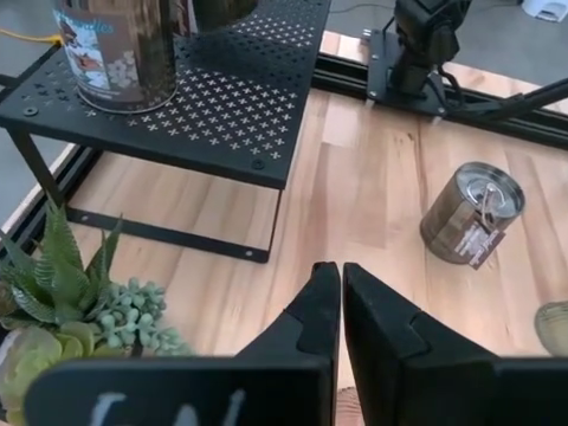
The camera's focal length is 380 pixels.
Query: Hit the potted plant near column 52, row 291 sideways toward the farthest side edge of the frame. Which way is that, right or left?
Result: right
Query: To set a cup down right next to the potted plant, which side of the image should it go on, left or right?
Result: left
